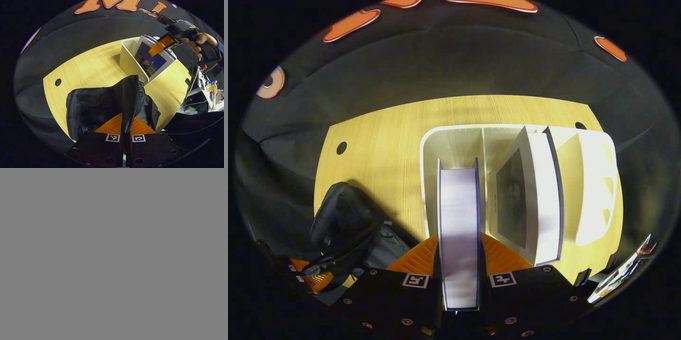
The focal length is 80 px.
How far are the point at [86, 107] and the black fabric schoolbag at [93, 107] from each other? Round it. 0.03 metres
How far are the point at [84, 106] and the point at [152, 93] from each other? Round it. 0.38 metres
How far are the point at [91, 46] and the point at [119, 76] from each other? Round it. 0.37 metres
How far are the point at [87, 56] and the point at [132, 38] from each other? Round it. 0.52 metres
